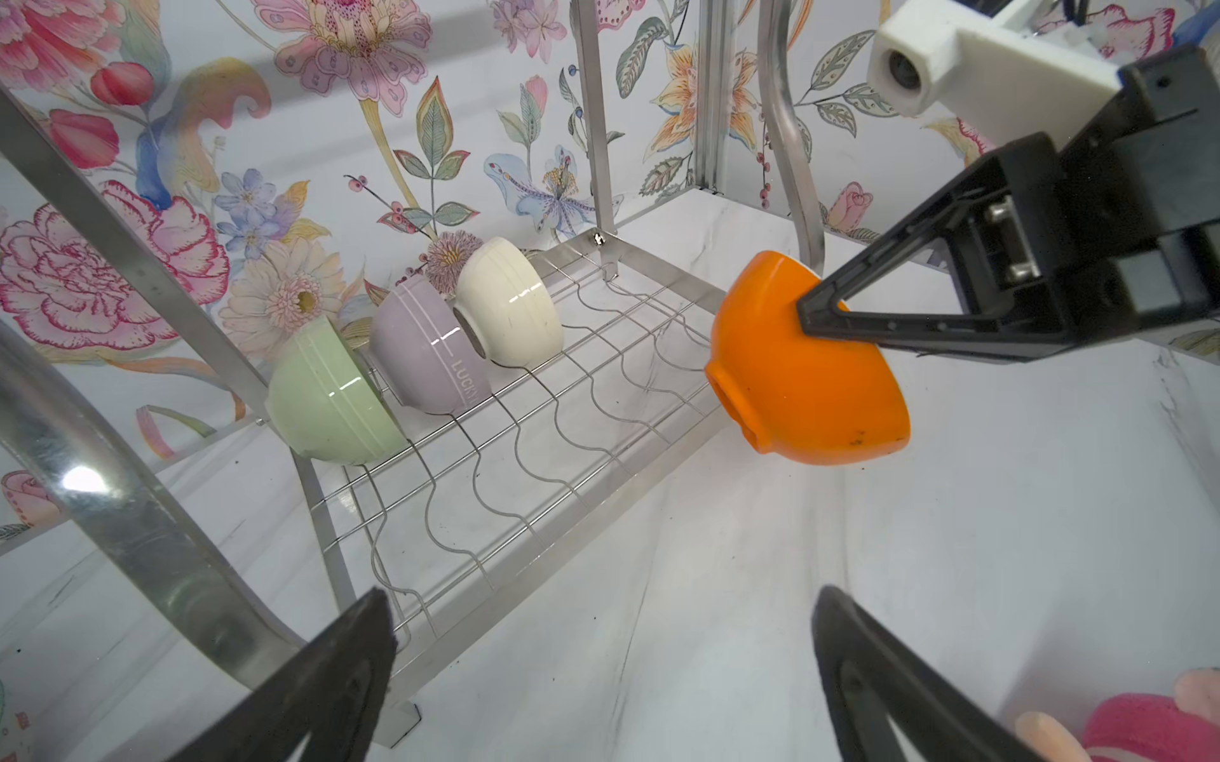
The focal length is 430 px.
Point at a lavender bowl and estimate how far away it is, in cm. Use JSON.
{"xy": [434, 369], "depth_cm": 31.9}
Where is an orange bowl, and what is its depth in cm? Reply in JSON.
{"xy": [811, 395], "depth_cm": 19.4}
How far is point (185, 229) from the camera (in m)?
0.403
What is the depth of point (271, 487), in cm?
39.4
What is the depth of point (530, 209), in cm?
62.3
